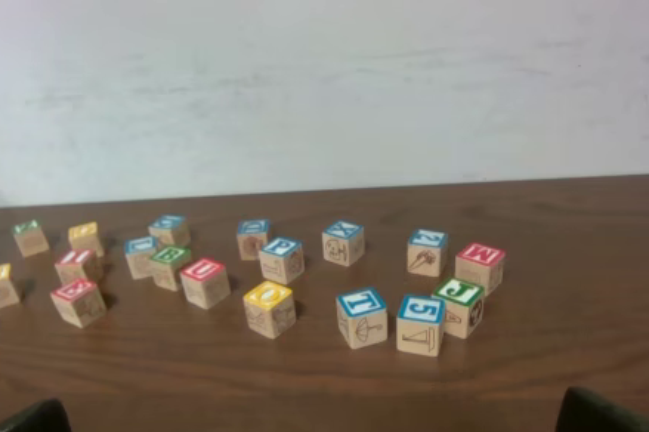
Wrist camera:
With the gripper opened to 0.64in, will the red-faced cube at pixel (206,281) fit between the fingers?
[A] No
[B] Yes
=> [A]
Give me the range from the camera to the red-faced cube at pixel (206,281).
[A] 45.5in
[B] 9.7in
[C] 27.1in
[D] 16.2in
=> [D]
